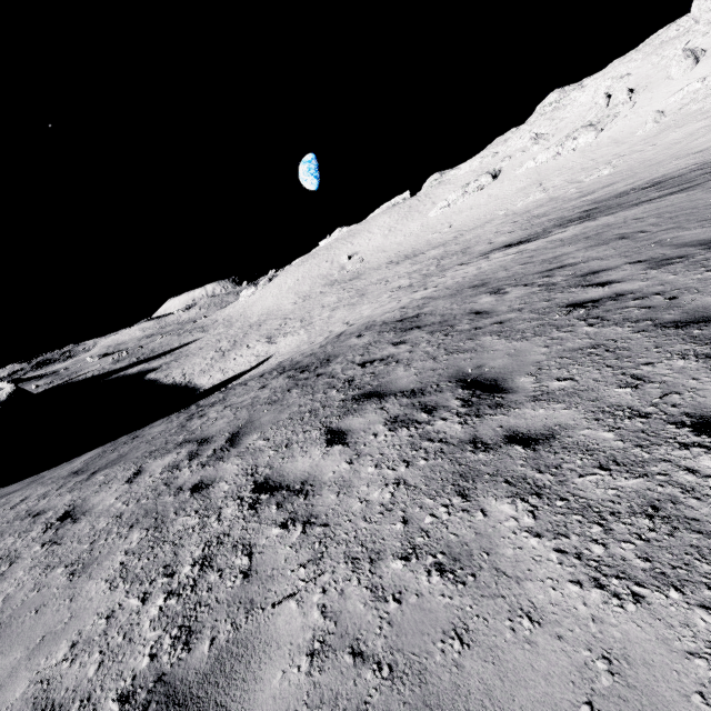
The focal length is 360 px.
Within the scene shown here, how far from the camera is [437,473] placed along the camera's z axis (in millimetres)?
3176

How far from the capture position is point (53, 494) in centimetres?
734

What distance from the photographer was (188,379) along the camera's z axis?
46.4m

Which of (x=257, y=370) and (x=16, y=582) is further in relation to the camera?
(x=257, y=370)

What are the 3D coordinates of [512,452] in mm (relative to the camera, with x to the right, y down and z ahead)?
(1358, 840, 3070)

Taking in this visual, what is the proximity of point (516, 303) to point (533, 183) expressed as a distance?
52053 mm

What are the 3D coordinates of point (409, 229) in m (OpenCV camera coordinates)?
(10.15, -23.74, 66.94)

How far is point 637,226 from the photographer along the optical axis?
10.9 meters

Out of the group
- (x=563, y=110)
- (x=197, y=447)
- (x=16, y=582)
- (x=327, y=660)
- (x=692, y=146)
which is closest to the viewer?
(x=327, y=660)

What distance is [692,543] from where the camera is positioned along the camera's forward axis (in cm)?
188

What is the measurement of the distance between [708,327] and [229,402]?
9.77 meters

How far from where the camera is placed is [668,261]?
6422 mm

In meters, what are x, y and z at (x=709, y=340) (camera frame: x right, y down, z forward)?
(3.52, -0.15, 3.53)

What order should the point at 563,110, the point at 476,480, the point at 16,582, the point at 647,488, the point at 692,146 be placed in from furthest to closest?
the point at 563,110
the point at 692,146
the point at 16,582
the point at 476,480
the point at 647,488

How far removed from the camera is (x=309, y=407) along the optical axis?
6254mm

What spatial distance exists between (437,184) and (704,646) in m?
86.9

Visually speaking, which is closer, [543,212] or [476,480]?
[476,480]

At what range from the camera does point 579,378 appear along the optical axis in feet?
12.4

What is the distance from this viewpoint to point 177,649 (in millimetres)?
2447

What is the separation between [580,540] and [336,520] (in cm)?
182

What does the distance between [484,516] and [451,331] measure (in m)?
5.36

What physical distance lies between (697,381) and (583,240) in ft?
37.2

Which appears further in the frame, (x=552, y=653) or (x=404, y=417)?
(x=404, y=417)
